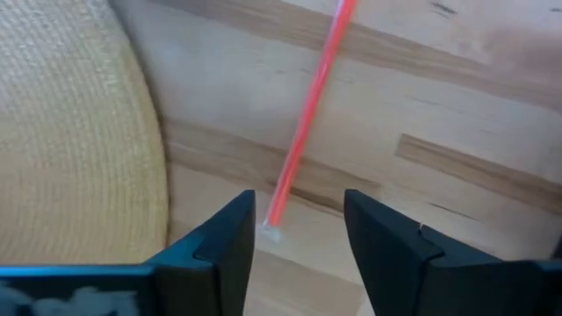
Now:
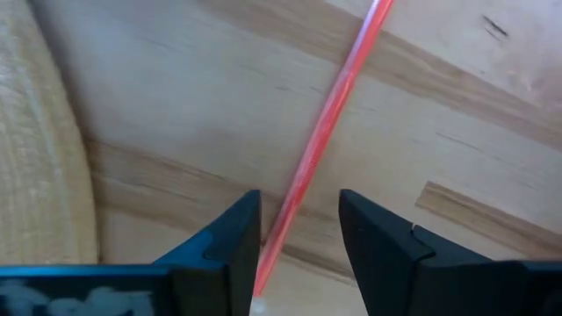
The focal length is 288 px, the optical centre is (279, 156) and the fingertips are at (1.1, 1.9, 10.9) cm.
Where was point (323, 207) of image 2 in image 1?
[319, 158]
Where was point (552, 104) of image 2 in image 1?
[505, 62]
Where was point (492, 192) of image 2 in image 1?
[460, 140]
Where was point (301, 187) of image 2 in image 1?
[299, 145]
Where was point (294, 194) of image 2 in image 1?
[294, 150]
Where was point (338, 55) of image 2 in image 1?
[319, 44]
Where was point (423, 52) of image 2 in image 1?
[385, 34]
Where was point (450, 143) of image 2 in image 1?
[416, 102]
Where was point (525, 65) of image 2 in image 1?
[474, 34]
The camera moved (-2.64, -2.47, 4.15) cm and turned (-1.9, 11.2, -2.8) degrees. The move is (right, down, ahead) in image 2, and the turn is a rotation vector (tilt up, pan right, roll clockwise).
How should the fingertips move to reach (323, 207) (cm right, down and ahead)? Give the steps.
In image 1: (319, 158)
Lens distortion: small
Without the rotation = (319, 158) rotated by (1.9, -11.2, 2.8) degrees = (263, 149)
Shift in x = 263 − 323 = -60 px
Pixels from centre = 263 − 279 = -16 px
Depth = (focal length × move right − pixels from centre × move ahead) ÷ shift = (288 × (-2.64) − (-16) × 4.15) ÷ (-60) = (-760.32 − (-66.4)) ÷ (-60) = -693.92 ÷ (-60) = 11.6 cm
Right of the camera = (x − centre x) × depth ÷ focal length = (323 − 279) × 11.6 ÷ 288 = 1.8 cm
Down from the camera = (y − centre y) × depth ÷ focal length = (207 − 156) × 11.6 ÷ 288 = 2.1 cm
Offset = (right, down, depth) − fingertips = (1.8, 2.1, 11.6) − (1.1, 1.9, 10.9) = (0.7, 0.2, 0.7) cm
If I closed now, would that point be between the fingertips? maybe
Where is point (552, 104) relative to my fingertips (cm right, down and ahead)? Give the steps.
In image 1: (505, 62)
Lens distortion: small
Without the rotation = (505, 62) rotated by (1.9, -11.2, 2.8) degrees = (431, 72)
Shift in x = 431 − 552 = -121 px
Pixels from centre = 431 − 279 = 152 px
Depth = (focal length × move right − pixels from centre × move ahead) ÷ shift = (288 × (-2.64) − 152 × 4.15) ÷ (-121) = (-760.32 − 630.8) ÷ (-121) = -1391.12 ÷ (-121) = 11.5 cm
Right of the camera ≈ 11.1 cm
Down from the camera ≈ -2.1 cm
Offset = (right, down, depth) − fingertips = (11.1, -2.1, 11.5) − (1.1, 1.9, 10.9) = (10.0, -4.0, 0.6) cm
If I closed now, would that point be between the fingertips? no
